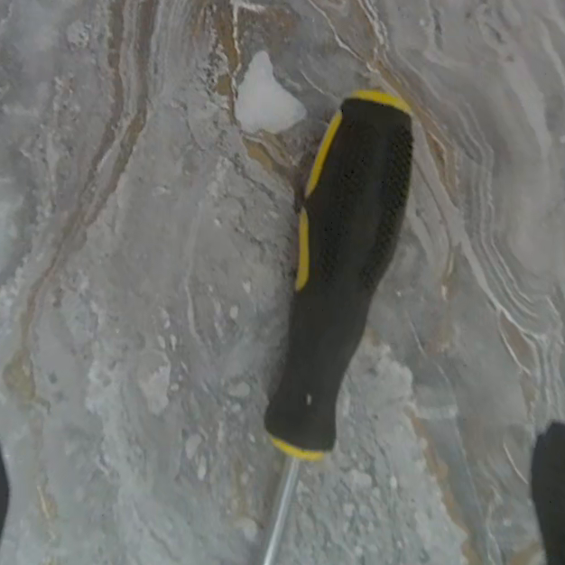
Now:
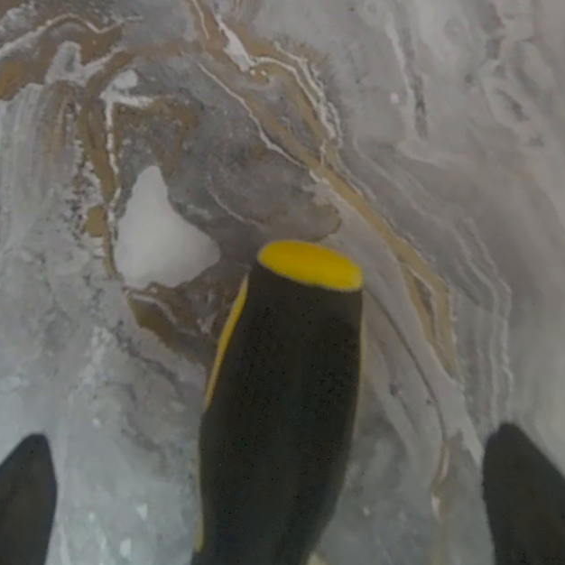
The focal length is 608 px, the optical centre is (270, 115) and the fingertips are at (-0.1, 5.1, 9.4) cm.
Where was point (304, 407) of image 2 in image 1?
[381, 178]
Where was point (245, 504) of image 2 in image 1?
[341, 245]
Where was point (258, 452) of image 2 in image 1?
[353, 209]
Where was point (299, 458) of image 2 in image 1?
[378, 216]
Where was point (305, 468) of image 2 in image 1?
[379, 219]
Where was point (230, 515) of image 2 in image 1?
[330, 252]
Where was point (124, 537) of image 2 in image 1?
[232, 304]
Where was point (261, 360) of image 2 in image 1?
[355, 152]
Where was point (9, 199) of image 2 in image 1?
[164, 64]
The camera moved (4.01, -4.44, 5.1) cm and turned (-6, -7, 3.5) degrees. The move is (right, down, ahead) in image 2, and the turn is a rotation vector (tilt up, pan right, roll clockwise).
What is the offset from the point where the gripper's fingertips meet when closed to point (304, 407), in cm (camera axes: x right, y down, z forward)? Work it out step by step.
Match in image 1: (381, 178)
Lens distortion: small
Without the rotation = (381, 178) rotated by (6, 7, -3.5) degrees = (461, 106)
Disparity in y = 106 - 407 = -301 px
Pixels from centre = 106 - 115 = -9 px
Depth = (focal length * move down - pixels from centre * move ahead) / disparity = (608 * (-4.44) - (-9) * 5.1) / (-301) = (-2699.52 - (-45.9)) / (-301) = -2653.62 / (-301) = 8.8 cm
Right of the camera ≈ 0.5 cm
Down from the camera ≈ 3.9 cm
From the fingertips = (right, down, depth) - fingertips = (0.5, 3.9, 8.8) - (-0.1, 5.1, 9.4) = (0.6, -1.2, -0.6) cm
If I closed now, would that point be between the fingertips? maybe
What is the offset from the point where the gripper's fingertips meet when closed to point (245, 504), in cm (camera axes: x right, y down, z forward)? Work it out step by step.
Match in image 1: (341, 245)
Lens distortion: small
Without the rotation = (341, 245) rotated by (6, 7, -3.5) degrees = (422, 175)
Disparity in y = 175 - 504 = -329 px
Pixels from centre = 175 - 115 = 60 px
Depth = (focal length * move down - pixels from centre * move ahead) / disparity = (608 * (-4.44) - 60 * 5.1) / (-329) = (-2699.52 - 306) / (-329) = -3005.52 / (-329) = 9.1 cm
Right of the camera ≈ -0.4 cm
Down from the camera ≈ 5.5 cm
From the fingertips = (right, down, depth) - fingertips = (-0.4, 5.5, 9.1) - (-0.1, 5.1, 9.4) = (-0.3, 0.4, -0.3) cm
If I closed now, would that point be between the fingertips? yes
